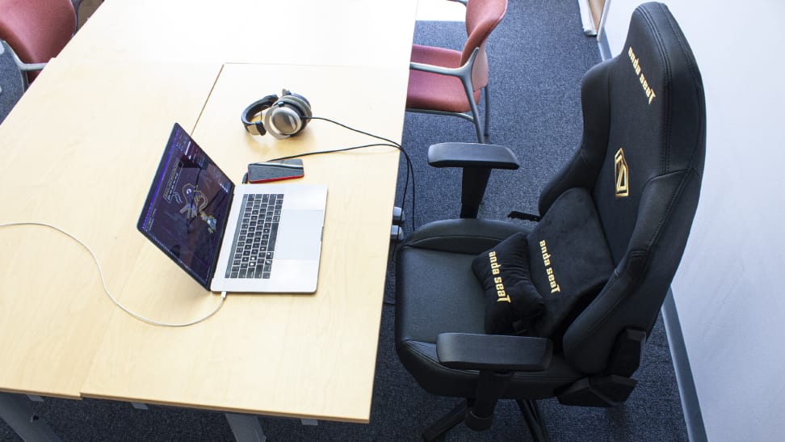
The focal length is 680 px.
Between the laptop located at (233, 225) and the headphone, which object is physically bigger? In reality, between the headphone and the laptop located at (233, 225), the bigger object is the laptop.
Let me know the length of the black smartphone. The actual length of the black smartphone is close to 0.14 m.
